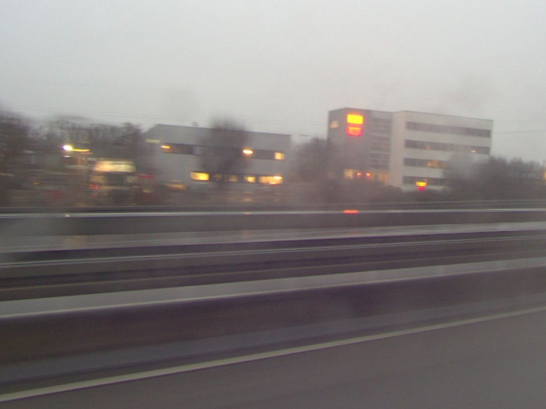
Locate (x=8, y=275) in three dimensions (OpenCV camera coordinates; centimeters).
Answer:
(-240, 62, 500)

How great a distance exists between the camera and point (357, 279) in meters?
7.92

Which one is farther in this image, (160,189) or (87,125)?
(160,189)

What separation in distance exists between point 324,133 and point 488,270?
4585 centimetres

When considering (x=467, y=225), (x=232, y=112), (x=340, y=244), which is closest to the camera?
(x=340, y=244)

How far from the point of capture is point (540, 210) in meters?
8.80

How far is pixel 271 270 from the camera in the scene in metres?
6.23

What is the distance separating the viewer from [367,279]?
24.9 ft

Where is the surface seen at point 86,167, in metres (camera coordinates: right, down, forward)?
(-7.19, -1.38, 21.03)

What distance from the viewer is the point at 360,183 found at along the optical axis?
28.9 meters

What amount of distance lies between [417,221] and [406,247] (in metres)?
0.57

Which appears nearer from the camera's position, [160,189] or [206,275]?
[206,275]

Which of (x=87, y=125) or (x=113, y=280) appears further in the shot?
(x=87, y=125)

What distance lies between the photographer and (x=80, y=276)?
528cm

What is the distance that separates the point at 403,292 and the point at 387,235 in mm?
1127

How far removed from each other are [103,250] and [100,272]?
0.71 meters

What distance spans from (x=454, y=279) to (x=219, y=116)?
38912mm

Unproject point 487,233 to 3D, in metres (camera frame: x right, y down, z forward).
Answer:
(3.63, 0.47, 8.85)

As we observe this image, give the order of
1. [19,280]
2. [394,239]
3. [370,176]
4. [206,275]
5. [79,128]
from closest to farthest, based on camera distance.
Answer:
[19,280] → [206,275] → [394,239] → [79,128] → [370,176]

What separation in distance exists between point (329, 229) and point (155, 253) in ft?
7.76

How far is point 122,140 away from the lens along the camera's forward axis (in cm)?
2147

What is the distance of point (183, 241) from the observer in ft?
21.5

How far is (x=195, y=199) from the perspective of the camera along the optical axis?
23.4 m
